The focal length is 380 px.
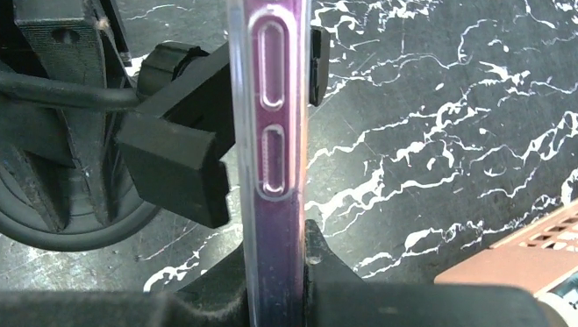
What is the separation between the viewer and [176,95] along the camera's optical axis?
10.4 cm

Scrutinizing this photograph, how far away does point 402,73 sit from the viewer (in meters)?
0.32

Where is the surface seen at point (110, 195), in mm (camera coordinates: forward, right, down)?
(207, -96, 18)

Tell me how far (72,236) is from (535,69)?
422 mm

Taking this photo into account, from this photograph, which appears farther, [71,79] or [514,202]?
[514,202]

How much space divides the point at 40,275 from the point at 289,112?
0.23 meters

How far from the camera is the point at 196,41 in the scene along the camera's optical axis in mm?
266

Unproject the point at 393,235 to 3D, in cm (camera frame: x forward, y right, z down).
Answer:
(29.8, 8.3, 5.7)

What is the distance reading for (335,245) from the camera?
0.28m

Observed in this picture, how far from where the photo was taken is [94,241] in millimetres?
216

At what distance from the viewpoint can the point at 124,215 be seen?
0.23 meters

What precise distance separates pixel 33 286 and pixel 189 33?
0.18 meters

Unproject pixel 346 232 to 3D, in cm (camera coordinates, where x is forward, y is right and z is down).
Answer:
(28.5, 4.3, 5.3)

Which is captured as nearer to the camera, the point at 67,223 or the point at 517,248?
the point at 67,223

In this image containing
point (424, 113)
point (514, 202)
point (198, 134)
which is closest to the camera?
point (198, 134)

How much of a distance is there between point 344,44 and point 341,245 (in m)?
0.16

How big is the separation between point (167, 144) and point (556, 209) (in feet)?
1.32

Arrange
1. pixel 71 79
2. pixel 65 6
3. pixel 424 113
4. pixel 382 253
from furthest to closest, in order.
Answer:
pixel 424 113
pixel 382 253
pixel 71 79
pixel 65 6

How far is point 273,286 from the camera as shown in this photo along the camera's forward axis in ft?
0.24

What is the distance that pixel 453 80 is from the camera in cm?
33.6

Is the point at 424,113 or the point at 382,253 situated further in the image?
the point at 424,113

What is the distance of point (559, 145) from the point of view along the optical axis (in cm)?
37.2
